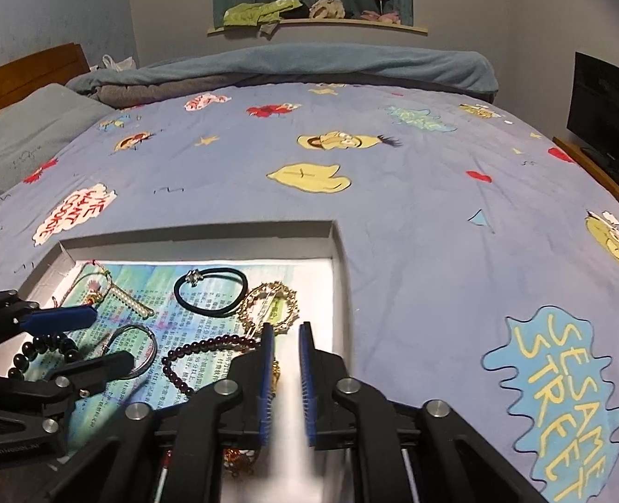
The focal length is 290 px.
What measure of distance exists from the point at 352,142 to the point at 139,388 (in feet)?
1.354

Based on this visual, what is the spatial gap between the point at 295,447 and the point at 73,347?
175 mm

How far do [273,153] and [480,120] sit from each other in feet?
1.753

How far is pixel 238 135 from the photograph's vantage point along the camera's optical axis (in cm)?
47.4

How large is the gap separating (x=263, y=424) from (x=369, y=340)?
0.360ft

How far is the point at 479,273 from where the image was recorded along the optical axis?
198mm

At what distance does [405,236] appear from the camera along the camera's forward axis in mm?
236

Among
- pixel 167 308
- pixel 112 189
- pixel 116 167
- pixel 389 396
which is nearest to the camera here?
pixel 389 396

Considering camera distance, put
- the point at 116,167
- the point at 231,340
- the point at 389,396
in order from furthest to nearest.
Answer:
the point at 116,167, the point at 231,340, the point at 389,396

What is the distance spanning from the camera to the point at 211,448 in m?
0.049

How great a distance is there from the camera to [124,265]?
0.224m

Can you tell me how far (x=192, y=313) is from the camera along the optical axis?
7.16 inches

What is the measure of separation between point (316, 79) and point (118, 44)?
1770mm

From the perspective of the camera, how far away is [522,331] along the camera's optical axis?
15.3 cm

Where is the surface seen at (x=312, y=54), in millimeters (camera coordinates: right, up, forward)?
(29, 716, 861)

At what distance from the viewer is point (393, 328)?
167 millimetres

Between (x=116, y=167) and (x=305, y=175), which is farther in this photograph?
(x=116, y=167)

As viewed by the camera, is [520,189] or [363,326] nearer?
[363,326]

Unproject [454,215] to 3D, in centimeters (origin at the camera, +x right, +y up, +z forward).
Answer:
(14.6, 3.7, 25.9)

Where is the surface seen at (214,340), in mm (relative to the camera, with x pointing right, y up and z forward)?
(-57, -54, 160)

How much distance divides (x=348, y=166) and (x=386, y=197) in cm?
8.5

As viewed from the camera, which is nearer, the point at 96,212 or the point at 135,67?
the point at 96,212

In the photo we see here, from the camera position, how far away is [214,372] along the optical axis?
0.149 m
